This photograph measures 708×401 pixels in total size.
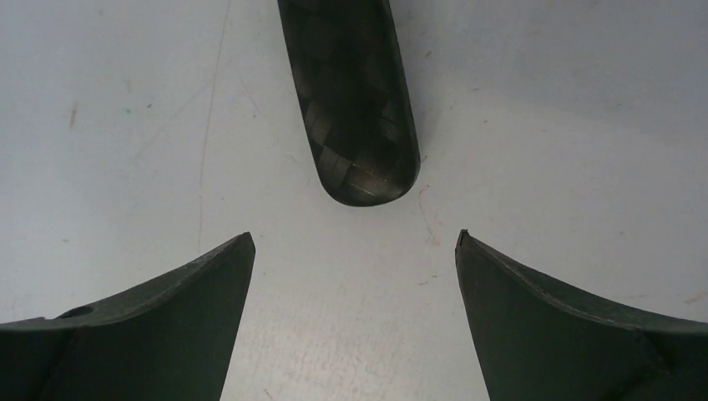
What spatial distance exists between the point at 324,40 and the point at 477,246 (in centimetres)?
13.4

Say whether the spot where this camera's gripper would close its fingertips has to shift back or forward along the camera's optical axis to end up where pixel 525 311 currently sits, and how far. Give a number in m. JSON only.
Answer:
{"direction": "back", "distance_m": 0.061}

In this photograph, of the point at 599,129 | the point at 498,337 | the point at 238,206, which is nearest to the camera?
the point at 498,337

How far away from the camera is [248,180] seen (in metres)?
0.248

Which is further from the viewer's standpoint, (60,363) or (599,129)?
(599,129)

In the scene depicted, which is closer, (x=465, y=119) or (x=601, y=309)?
(x=601, y=309)

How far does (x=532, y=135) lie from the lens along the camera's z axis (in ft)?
0.685

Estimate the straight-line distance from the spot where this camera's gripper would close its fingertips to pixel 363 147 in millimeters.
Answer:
66

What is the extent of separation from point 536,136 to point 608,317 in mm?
161

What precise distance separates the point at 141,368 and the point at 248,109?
196 millimetres

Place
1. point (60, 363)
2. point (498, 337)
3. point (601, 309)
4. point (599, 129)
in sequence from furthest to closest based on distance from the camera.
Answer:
point (599, 129) → point (498, 337) → point (601, 309) → point (60, 363)

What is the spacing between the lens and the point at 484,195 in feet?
0.718

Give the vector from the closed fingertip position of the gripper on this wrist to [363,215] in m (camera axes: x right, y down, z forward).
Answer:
(0.006, -0.007, 0.086)

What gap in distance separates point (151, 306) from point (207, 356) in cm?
3.3

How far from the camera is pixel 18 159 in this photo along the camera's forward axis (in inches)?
11.20

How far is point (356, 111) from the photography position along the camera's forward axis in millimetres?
195

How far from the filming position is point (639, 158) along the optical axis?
0.199m

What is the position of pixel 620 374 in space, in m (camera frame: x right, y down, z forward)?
(0.042, 0.028, 0.057)

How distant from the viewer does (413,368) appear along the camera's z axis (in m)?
0.245

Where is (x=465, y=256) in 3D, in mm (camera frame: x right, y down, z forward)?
(41, 21, 135)

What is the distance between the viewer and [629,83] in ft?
0.640

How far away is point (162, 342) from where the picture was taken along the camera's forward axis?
0.079 meters

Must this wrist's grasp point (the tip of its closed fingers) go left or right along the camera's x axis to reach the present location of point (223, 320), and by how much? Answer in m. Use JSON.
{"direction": "left", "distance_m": 0.041}

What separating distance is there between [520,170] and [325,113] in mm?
119

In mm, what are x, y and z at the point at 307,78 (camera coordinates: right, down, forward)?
(-27, -67, 199)

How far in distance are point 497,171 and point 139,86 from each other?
9.84 inches

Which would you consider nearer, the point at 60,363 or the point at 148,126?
the point at 60,363
